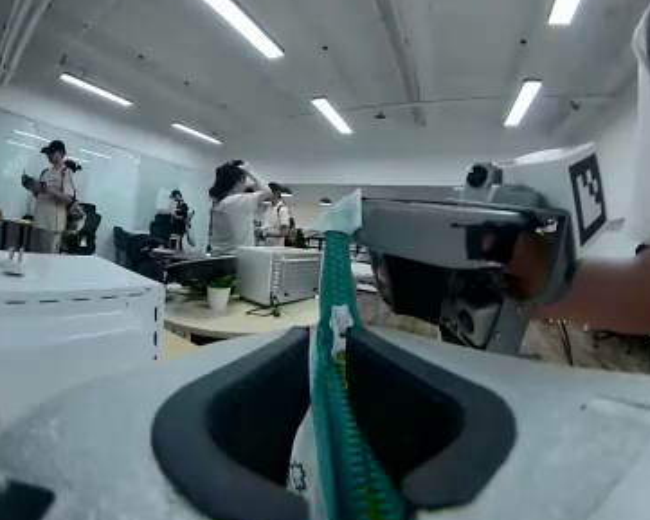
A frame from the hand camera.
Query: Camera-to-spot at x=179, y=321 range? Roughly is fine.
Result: about 3 feet
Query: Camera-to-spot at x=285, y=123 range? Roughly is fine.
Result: about 19 feet
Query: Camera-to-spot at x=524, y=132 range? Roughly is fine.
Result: about 13 feet
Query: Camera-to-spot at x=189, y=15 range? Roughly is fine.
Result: about 8 feet
